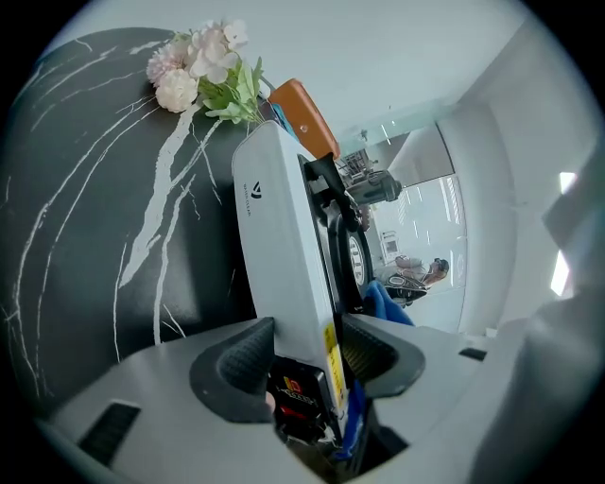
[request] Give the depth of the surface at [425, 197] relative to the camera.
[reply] 188.4 cm
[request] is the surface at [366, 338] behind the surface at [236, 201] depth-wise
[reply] No
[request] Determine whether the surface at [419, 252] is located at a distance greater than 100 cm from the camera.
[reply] Yes
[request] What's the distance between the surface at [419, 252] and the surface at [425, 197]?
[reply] 96.4 cm
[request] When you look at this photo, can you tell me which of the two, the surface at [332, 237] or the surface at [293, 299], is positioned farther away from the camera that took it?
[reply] The surface at [332, 237]
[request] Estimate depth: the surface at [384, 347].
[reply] 5.0 cm
